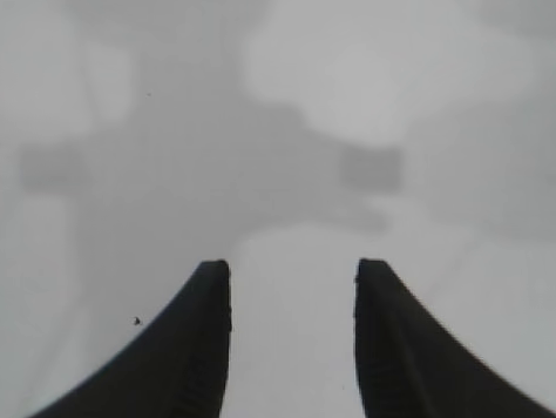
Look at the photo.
Which one is more in the foreground, the point at (436, 381) or the point at (114, 249)? Answer: The point at (436, 381)
I'd like the distance from the camera to the point at (242, 283). Round it. Answer: Approximately 12 inches
Please tell me the depth of the point at (258, 127) as seen from the camera. Round it. Answer: Approximately 11 inches
Estimate depth: the point at (94, 175). Round it. Answer: Approximately 11 inches
